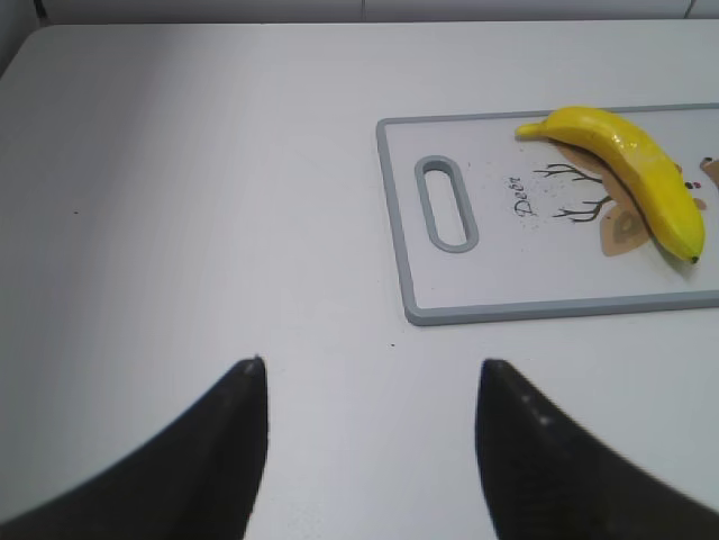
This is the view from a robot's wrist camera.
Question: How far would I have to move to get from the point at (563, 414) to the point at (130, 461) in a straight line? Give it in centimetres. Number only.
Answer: 6.8

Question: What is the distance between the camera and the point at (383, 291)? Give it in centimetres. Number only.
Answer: 41.0

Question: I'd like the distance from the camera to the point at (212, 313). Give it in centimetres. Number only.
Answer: 39.5

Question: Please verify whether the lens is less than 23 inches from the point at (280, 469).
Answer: yes

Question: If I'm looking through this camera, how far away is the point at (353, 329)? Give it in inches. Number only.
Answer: 15.3

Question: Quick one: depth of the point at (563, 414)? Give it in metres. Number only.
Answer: 0.092

